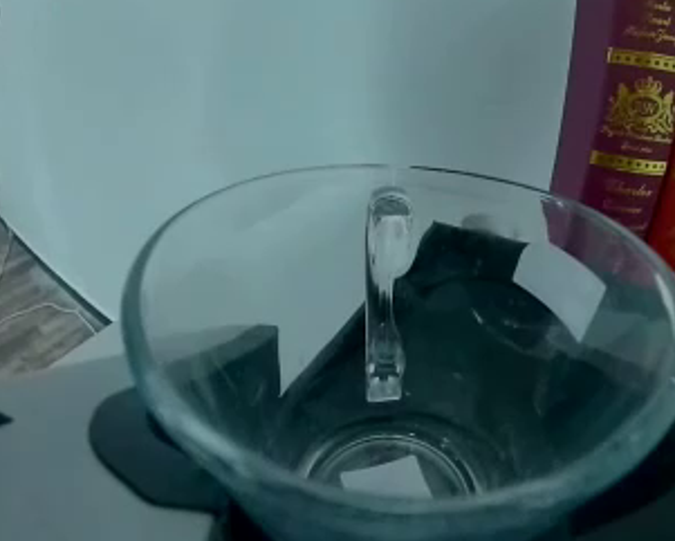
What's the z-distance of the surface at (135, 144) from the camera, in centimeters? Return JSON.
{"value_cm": 61.6}

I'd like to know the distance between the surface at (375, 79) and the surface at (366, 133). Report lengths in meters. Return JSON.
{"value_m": 0.065}

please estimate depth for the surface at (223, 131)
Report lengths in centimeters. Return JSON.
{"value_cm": 48.3}

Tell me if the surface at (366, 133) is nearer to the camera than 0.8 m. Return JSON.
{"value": true}

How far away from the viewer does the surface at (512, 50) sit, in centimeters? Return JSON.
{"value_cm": 24.8}

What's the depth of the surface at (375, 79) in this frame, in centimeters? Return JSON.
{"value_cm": 33.3}

